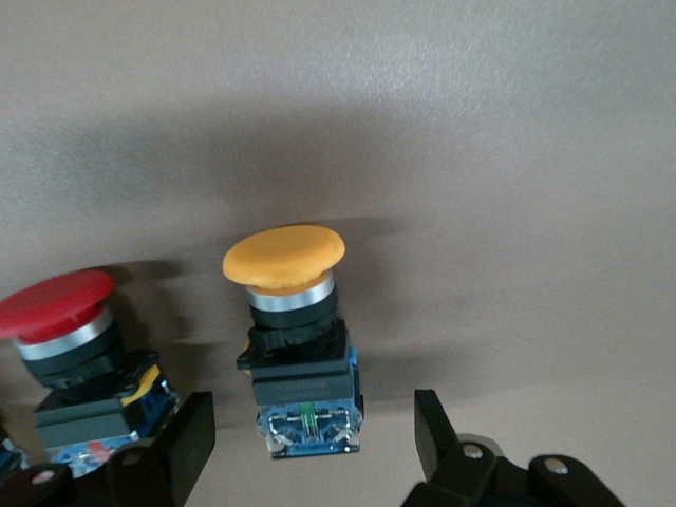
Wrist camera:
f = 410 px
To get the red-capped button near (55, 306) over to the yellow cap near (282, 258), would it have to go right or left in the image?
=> Right
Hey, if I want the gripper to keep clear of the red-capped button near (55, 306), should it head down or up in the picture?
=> Down
